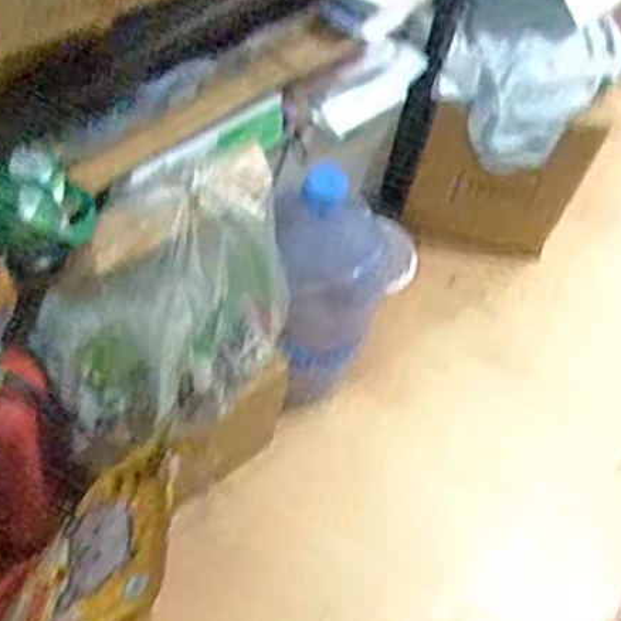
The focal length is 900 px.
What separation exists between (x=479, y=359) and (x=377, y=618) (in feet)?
1.73

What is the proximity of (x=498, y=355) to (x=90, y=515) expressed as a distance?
0.90 m

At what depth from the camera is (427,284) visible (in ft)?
5.59

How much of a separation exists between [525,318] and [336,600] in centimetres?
63.7

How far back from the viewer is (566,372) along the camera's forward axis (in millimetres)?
1696

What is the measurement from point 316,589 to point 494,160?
2.407 ft

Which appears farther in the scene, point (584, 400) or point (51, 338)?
point (584, 400)

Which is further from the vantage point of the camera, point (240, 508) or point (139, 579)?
point (240, 508)

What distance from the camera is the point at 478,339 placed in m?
1.72

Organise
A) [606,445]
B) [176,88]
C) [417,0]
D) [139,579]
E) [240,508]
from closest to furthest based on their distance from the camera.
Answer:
1. [139,579]
2. [176,88]
3. [417,0]
4. [240,508]
5. [606,445]

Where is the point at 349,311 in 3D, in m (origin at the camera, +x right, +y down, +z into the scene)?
(0.054, 0.001, 1.358)

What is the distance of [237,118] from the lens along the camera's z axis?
111.5cm

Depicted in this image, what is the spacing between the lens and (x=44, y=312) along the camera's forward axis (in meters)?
1.04

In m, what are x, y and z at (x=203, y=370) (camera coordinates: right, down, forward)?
(-0.131, 0.074, 1.099)

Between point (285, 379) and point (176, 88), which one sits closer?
point (176, 88)

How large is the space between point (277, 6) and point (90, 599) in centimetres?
69.3

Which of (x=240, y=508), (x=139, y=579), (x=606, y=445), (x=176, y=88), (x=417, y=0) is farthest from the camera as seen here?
(x=606, y=445)

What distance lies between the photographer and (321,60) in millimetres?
1143

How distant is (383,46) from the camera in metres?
1.37

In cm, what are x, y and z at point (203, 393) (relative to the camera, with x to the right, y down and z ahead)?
(-13.6, 10.5, 113.3)

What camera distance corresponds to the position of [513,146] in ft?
4.95

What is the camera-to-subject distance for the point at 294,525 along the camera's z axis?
1.47m

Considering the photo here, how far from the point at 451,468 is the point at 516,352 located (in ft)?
0.85
